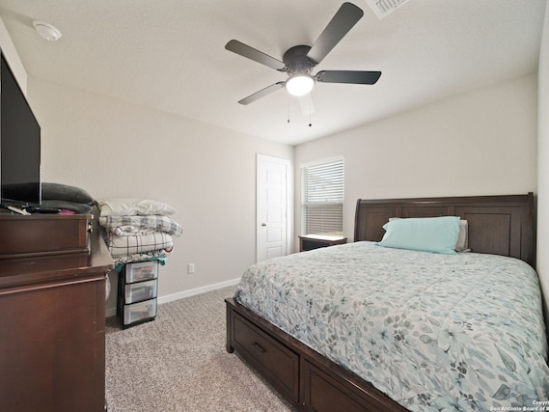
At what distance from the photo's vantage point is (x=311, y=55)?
1643mm

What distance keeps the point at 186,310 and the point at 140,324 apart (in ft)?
1.63

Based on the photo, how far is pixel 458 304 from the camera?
111 centimetres

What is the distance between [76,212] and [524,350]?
2.71 metres

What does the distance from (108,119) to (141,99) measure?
1.38 ft

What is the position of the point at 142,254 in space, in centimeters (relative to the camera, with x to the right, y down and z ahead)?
(-134, 49, 229)

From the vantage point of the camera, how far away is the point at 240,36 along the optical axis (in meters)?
1.72

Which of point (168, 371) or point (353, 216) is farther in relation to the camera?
point (353, 216)

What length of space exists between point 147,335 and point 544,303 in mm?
2968

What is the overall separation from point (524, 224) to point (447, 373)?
2.26 m

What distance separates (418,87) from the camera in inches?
98.4

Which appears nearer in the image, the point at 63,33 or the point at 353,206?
the point at 63,33

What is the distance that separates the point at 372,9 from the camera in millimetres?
1458

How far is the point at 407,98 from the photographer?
2.74m

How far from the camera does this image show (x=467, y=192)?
2666 mm

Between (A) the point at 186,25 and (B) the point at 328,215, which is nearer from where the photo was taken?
(A) the point at 186,25

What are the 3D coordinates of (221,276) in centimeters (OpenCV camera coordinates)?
(-81, 106, 347)

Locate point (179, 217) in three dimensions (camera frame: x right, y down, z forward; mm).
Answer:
(-1268, 154, 3046)

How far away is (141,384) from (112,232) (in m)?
1.32

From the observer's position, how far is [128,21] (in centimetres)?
156

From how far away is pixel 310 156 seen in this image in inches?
169

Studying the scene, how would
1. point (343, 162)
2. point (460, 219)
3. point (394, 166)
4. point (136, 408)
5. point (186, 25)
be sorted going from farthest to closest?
1. point (343, 162)
2. point (394, 166)
3. point (460, 219)
4. point (186, 25)
5. point (136, 408)

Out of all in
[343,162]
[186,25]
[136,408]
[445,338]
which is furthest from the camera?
[343,162]
